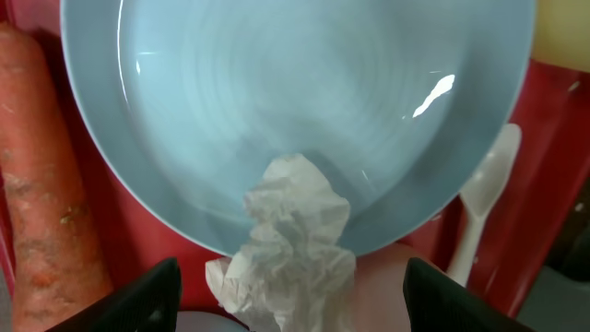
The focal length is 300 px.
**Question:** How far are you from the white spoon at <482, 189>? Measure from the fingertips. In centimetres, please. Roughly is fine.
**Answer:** The gap is 13 centimetres.

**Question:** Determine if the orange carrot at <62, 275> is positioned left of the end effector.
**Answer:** yes

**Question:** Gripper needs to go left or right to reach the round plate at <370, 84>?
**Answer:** My answer: right.

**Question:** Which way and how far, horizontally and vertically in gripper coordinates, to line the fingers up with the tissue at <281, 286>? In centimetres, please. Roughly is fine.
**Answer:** Shift 1 centimetre left and 4 centimetres down.

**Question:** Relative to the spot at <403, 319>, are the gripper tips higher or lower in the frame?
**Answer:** In the frame, the gripper tips appear higher than the spot at <403, 319>.

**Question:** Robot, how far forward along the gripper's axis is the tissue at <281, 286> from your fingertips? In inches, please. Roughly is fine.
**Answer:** 1 inch ahead.

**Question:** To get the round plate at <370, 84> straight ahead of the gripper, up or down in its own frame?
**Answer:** Move up.

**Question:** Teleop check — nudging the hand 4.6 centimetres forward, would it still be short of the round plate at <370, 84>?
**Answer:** yes

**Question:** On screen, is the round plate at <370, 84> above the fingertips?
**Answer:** Yes.

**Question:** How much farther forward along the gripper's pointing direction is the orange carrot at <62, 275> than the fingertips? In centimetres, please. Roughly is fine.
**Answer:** Around 2 centimetres forward.

